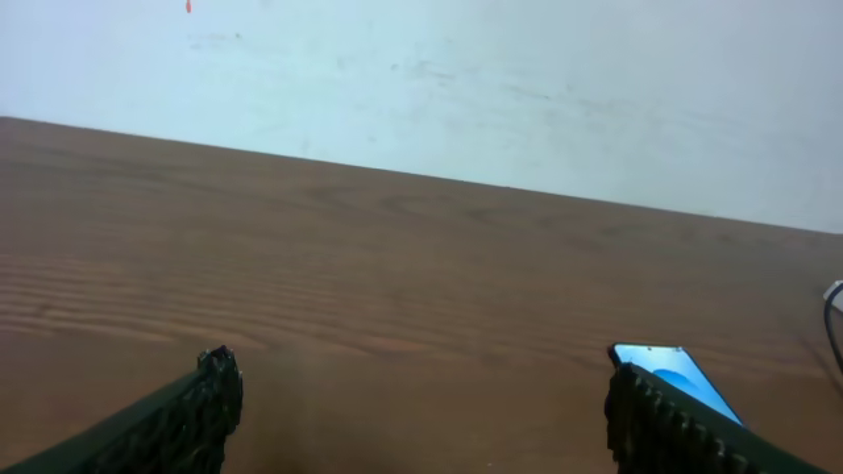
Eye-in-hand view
Is the phone to the gripper's left or to its right?
A: left
B: right
B
Depth of the phone from the viewer?
A: 1177 mm
B: 653 mm
C: 362 mm
C
